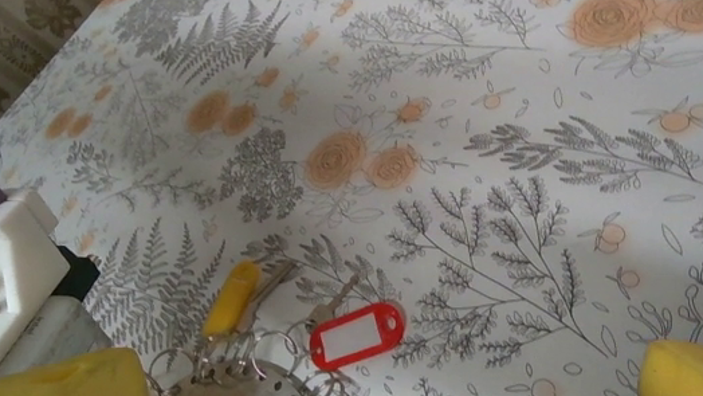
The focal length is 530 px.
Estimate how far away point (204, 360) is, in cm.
27.5
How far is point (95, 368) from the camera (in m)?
0.081
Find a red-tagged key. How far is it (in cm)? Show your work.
Position in the image: (372, 330)
Edge pixels: (348, 314), (365, 358)
Size in the image = sqrt((365 - 348)^2 + (358 - 314)^2) = 47 px
Actual size: about 2.2 cm
Depth = focal length * actual size / size in the image = 530 * 2.2 / 47 = 24.8 cm
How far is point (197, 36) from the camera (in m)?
0.483
